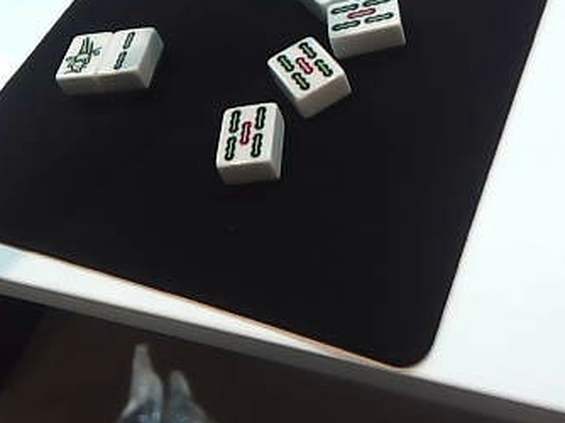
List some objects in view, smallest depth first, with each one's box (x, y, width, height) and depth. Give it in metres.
white mahjong tile: [215, 102, 69, 82], 0.437 m
white mahjong tile: [267, 37, 85, 81], 0.457 m
white mahjong tile: [96, 27, 68, 66], 0.522 m
white mahjong tile: [56, 32, 57, 63], 0.531 m

